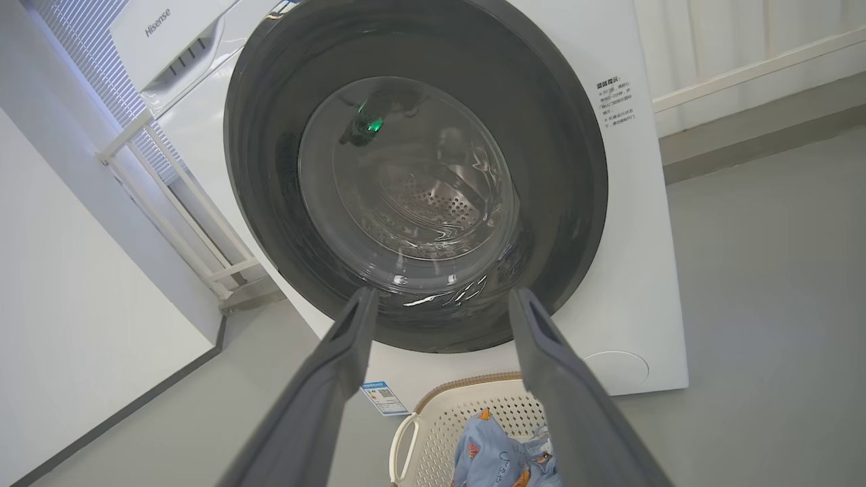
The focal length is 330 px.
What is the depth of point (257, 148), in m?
0.400
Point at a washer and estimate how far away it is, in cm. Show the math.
Location: (413, 139)
Edge pixels: (221, 211), (662, 171)
Apparent span = √((662 - 221)² + (211 - 171)²) = 443 px
Physical span ≈ 56.6 cm
Distance from the camera = focal length × physical span / apparent span = 330 × 56.6 / 443 = 42.2 cm
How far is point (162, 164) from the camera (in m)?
1.409
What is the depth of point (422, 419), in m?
0.519
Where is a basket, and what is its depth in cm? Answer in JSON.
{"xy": [458, 400], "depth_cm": 54.6}
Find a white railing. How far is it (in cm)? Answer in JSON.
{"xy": [212, 276], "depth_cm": 160.8}
